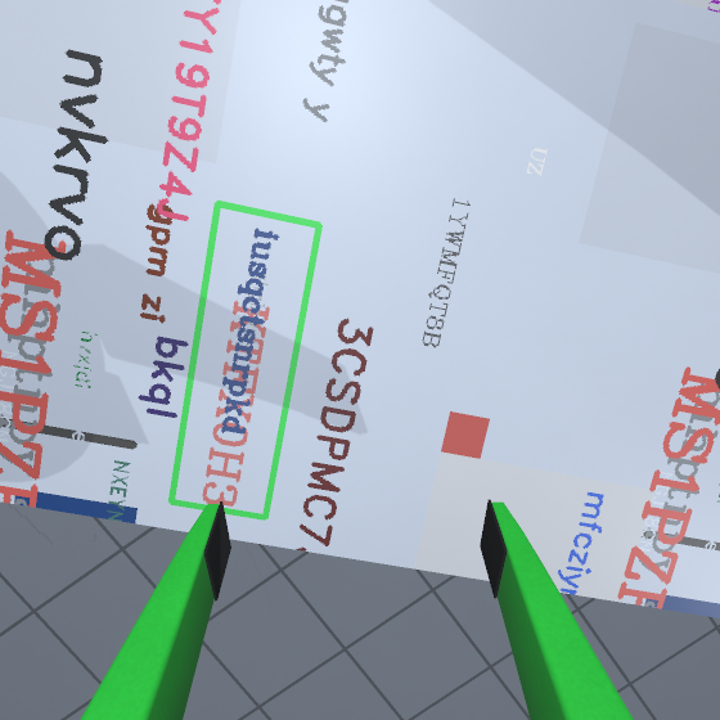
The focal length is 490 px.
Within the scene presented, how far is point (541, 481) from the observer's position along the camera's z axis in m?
0.14

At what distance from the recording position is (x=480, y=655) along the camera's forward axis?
15.3cm

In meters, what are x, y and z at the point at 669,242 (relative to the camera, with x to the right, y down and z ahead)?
(0.087, -0.033, 0.136)

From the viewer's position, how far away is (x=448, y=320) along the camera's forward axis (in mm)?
137

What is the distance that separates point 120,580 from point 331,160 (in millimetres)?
135

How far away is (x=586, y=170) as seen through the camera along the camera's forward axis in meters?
0.13

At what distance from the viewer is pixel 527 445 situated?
0.14 m

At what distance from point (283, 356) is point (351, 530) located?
2.19 inches

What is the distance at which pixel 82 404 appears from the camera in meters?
0.14

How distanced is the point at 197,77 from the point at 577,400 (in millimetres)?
136

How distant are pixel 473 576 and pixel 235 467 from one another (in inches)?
3.12

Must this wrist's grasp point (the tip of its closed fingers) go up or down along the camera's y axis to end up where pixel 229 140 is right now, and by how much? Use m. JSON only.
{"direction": "up", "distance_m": 0.096}

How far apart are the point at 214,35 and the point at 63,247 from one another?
67 millimetres

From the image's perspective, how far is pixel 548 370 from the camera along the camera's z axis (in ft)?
0.46

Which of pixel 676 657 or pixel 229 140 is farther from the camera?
pixel 676 657

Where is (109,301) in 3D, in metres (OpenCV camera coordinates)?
(-0.068, -0.016, 0.132)

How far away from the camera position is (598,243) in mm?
136

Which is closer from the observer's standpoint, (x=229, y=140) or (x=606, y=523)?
(x=229, y=140)

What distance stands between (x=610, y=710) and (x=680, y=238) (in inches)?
4.71

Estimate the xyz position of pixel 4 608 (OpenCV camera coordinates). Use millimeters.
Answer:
(-105, 73, 143)

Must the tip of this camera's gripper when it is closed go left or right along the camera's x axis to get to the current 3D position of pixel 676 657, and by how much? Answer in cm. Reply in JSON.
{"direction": "right", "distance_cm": 10.3}

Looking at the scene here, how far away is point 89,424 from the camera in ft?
0.45

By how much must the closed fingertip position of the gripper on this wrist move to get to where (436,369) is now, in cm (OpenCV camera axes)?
(2.3, -3.6, 2.3)

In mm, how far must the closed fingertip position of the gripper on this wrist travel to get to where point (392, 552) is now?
38
